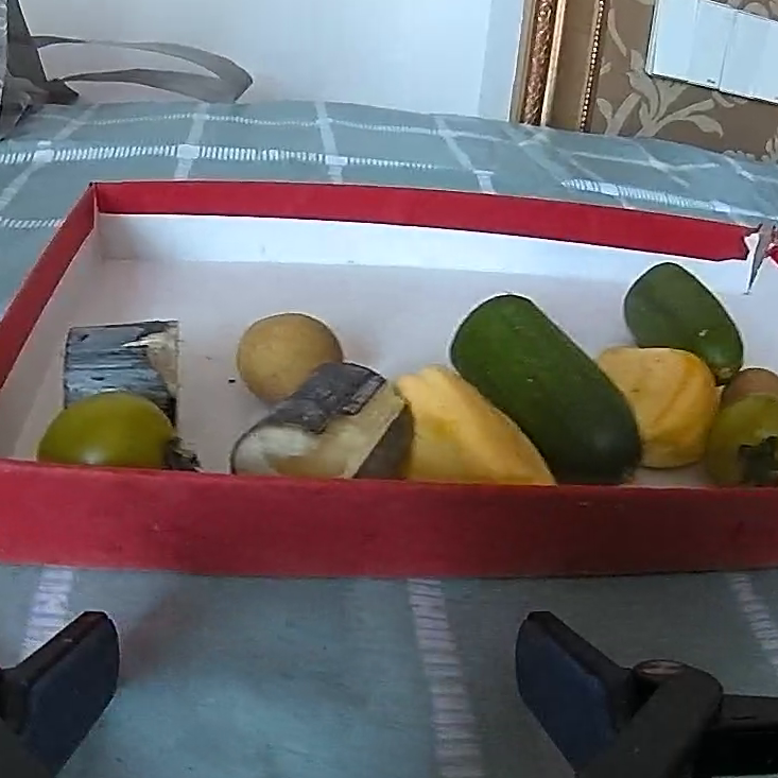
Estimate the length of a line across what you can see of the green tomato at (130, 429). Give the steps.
Actual size ≈ 3.0 cm
Edge pixels: (49, 425), (174, 432)
Size in pixels = √((174 - 49)² + (432 - 425)²) = 125 px
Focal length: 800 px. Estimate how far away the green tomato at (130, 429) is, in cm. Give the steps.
Distance from the camera = focal length · actual size / size in pixels = 800 · 3.0 / 125 = 19.2 cm
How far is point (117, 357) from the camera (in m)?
0.200
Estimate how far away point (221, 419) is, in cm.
23.4
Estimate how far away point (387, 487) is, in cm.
16.5
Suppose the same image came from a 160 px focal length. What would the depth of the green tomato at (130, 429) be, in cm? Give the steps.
Distance from the camera = focal length · actual size / size in pixels = 160 · 3.0 / 125 = 3.8 cm
